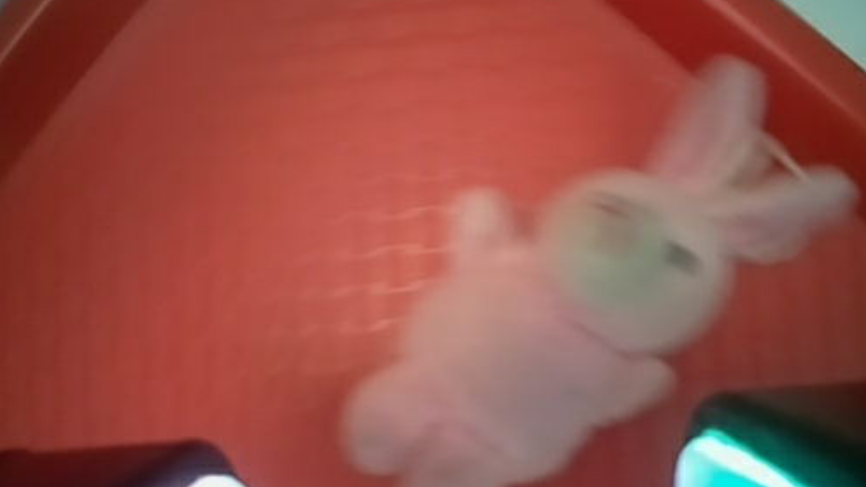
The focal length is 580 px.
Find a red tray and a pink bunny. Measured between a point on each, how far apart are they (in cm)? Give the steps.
Red tray: at (216, 127), depth ≈ 14.3 cm
Pink bunny: at (525, 354), depth ≈ 13.5 cm
Offset across the image ≈ 9.4 cm
Depth offset = 14.3 − 13.5 = 0.8 cm
Distance = √(offset across the image² + depth offset²) = √(9.4² + 0.8²) = 9.4 cm
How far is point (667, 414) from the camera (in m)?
0.134
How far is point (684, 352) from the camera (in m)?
0.135
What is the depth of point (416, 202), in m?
0.140
